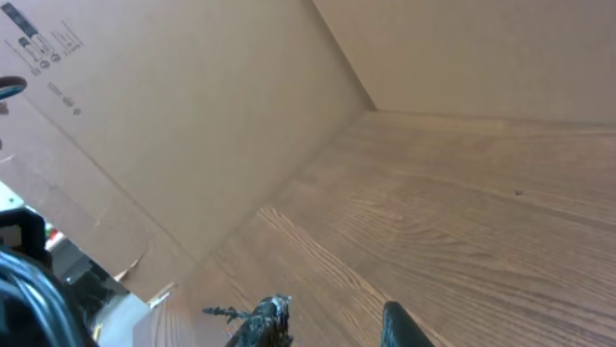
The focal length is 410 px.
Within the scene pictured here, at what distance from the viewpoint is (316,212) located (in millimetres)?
862

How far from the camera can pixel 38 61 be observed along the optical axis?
86.9 cm

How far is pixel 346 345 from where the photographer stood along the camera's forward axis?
531 millimetres

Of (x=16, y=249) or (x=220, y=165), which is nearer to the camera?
(x=16, y=249)

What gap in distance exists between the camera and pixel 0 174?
0.875 metres

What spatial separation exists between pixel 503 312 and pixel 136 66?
2.869 feet

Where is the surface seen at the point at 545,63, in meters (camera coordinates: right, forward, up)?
(0.338, 0.546, 0.157)

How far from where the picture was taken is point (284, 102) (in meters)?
1.060

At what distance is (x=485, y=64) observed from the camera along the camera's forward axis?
0.643 meters

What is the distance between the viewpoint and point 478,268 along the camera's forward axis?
49.0 cm

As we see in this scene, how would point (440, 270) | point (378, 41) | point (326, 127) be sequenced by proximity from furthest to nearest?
point (326, 127) → point (378, 41) → point (440, 270)

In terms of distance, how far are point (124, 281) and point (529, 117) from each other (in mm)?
921

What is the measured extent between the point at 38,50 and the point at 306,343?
0.793 meters

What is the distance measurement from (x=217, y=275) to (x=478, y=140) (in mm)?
622

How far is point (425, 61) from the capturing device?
2.534 feet

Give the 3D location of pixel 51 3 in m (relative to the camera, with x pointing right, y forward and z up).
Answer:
(-0.523, 0.864, 0.349)

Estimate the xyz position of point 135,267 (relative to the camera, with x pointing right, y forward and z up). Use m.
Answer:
(-0.400, 0.975, -0.220)

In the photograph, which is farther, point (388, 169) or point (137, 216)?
point (137, 216)

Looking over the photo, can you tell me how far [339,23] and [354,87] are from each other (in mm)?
220

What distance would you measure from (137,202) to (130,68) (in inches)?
12.00

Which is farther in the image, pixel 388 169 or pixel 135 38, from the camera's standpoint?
pixel 135 38

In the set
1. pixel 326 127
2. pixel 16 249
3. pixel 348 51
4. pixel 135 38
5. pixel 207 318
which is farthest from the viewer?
pixel 326 127

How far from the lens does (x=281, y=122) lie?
1065mm
